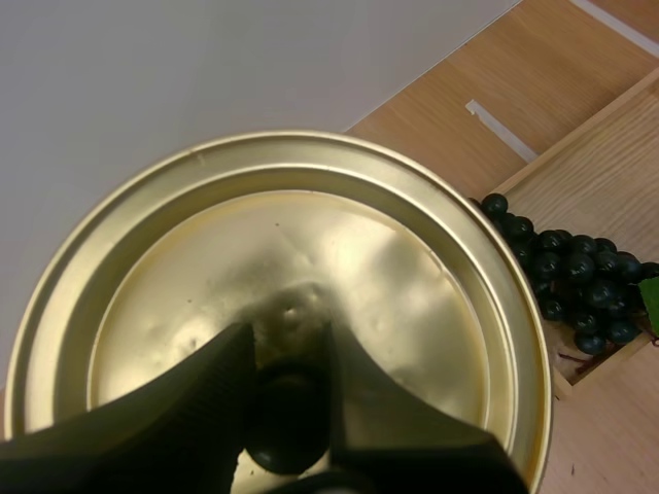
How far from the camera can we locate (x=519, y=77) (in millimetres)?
400

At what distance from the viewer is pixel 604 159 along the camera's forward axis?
1.153 feet

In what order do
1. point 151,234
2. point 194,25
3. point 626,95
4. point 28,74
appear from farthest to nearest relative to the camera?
1. point 626,95
2. point 194,25
3. point 28,74
4. point 151,234

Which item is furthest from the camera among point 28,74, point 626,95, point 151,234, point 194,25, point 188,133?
point 626,95

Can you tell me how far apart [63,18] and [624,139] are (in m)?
0.421

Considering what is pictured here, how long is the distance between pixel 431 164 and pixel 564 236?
13.6 centimetres

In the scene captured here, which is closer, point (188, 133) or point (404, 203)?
point (404, 203)

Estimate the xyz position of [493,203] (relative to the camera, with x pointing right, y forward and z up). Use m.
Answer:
(0.127, 0.322, 0.034)

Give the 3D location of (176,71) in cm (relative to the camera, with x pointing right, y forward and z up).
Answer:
(-10.0, 24.8, 10.9)

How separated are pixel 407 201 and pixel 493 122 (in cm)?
29.6

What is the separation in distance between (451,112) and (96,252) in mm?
357

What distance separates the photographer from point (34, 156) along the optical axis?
233 millimetres

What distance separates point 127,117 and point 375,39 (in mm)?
209

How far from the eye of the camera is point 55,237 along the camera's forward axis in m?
0.289

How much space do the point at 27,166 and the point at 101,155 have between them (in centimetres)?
4.1

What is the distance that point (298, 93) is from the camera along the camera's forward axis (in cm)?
33.2

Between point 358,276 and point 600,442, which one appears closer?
point 358,276

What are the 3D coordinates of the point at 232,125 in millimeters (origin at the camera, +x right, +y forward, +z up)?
(-82, 314, 95)

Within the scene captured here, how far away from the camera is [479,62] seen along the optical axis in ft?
1.356

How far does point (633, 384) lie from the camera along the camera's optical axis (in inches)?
11.94

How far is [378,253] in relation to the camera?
14.5 centimetres

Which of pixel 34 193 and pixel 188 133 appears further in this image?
pixel 188 133

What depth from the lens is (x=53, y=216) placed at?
27.4cm
